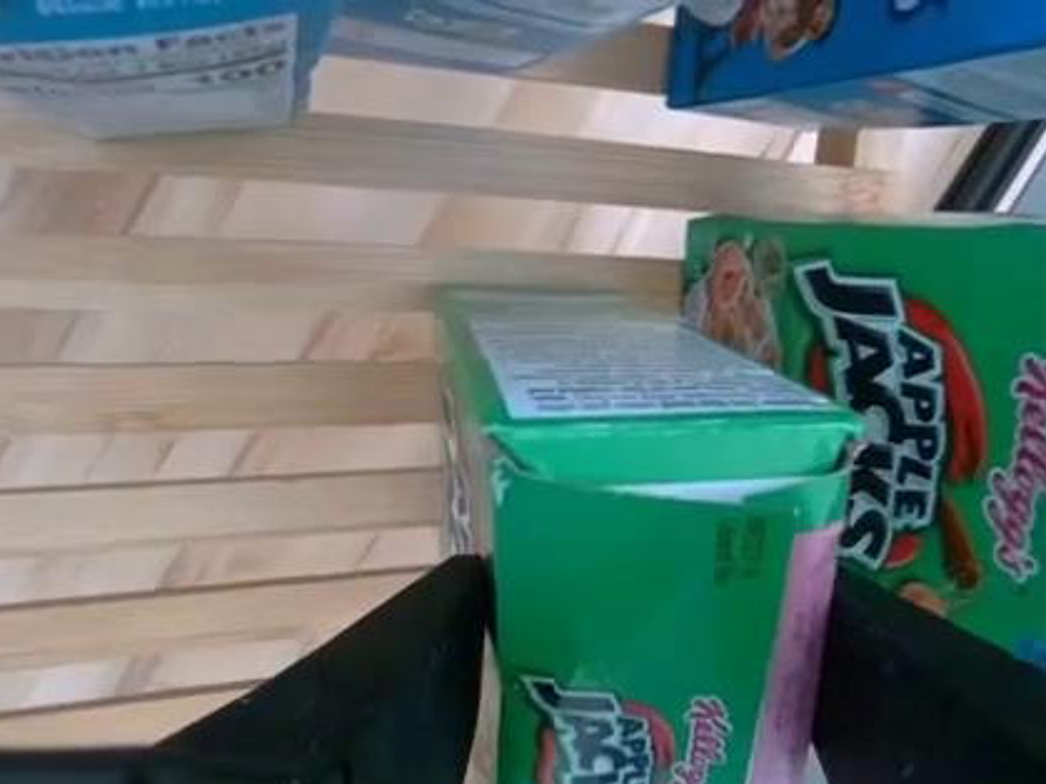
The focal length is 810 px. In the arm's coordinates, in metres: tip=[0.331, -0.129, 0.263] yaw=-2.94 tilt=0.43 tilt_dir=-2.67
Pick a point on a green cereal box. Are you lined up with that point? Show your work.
Green cereal box: pixel (645, 465)
Where the gripper would land: (636, 590)
Offset right in the picture ≈ -0.010 m
Offset up in the picture ≈ 0.022 m
Picture right, in the arm's axes = (cos(yaw), sin(yaw)) = (cos(-2.94), sin(-2.94)) = (-0.980, -0.200)
Picture up, in the arm's axes = (-sin(yaw), cos(yaw)) = (0.200, -0.980)
Move = offset right × picture right + offset up × picture up = -0.010 × (-0.980, -0.200) + 0.022 × (0.200, -0.980) = (0.014, -0.020) m
Target = tip + move = (0.331, -0.129) + (0.014, -0.020) = (0.345, -0.149) m
Distance to move = √(0.014² + (-0.020)²) = 0.024 m
Lined up (within 0.02 m)? 0.024 ≥ 0.02, so no
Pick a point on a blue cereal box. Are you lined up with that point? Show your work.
Blue cereal box: pixel (850, 61)
Where the gripper would land: (636, 590)
Offset right in the picture ≈ 0.055 m
Offset up in the picture ≈ 0.076 m
Picture right, in the arm's axes = (cos(yaw), sin(yaw)) = (cos(-2.94), sin(-2.94)) = (-0.980, -0.200)
Picture up, in the arm's axes = (-sin(yaw), cos(yaw)) = (0.200, -0.980)
Move = offset right × picture right + offset up × picture up = 0.055 × (-0.980, -0.200) + 0.076 × (0.200, -0.980) = (-0.039, -0.085) m
Target = tip + move = (0.331, -0.129) + (-0.039, -0.085) = (0.292, -0.214) m
Distance to move = √((-0.039)² + (-0.085)²) = 0.094 m
Lined up (within 0.02 m)? 0.094 ≥ 0.02, so no
